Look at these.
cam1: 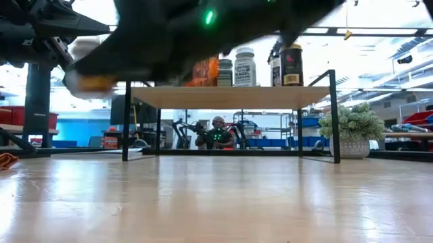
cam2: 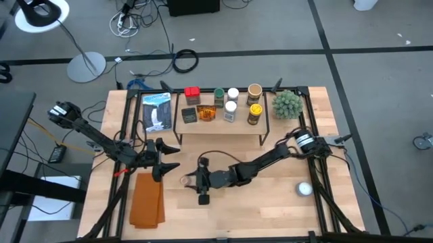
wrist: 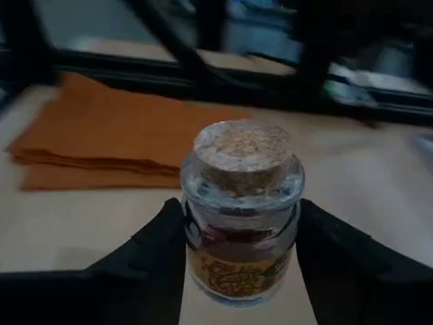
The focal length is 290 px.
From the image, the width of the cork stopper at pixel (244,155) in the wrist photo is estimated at 1in.
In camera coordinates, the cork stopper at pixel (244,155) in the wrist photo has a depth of 3in.
